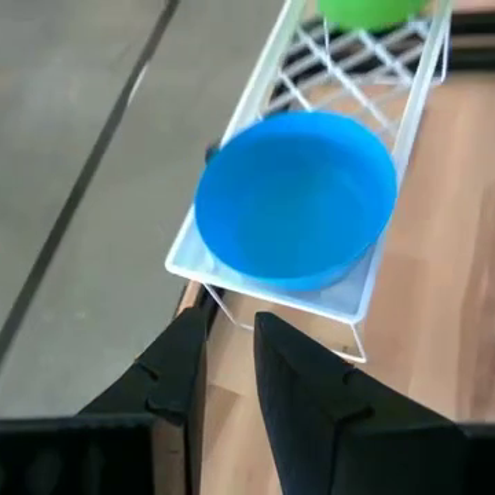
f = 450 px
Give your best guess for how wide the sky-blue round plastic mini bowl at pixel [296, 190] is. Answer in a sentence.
The real width of the sky-blue round plastic mini bowl at pixel [296, 190] is roughly 10.8 cm.
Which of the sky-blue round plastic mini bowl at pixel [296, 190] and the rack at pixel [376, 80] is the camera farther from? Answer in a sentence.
Comparing the sky-blue round plastic mini bowl at pixel [296, 190] with the rack at pixel [376, 80], the object at greater depth is the rack.
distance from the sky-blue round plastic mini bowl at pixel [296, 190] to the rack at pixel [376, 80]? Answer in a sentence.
A string stretched from the sky-blue round plastic mini bowl at pixel [296, 190] to the rack at pixel [376, 80] would measure 31.9 cm.
